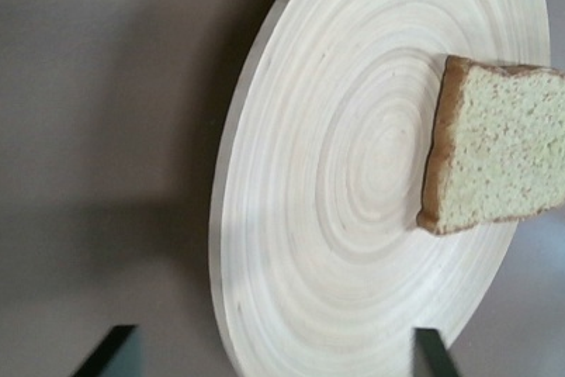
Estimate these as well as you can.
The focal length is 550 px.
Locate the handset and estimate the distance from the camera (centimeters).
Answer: Not visible.
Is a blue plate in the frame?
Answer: No.
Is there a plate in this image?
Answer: Yes.
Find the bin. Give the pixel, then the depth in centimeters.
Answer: Not in this picture.
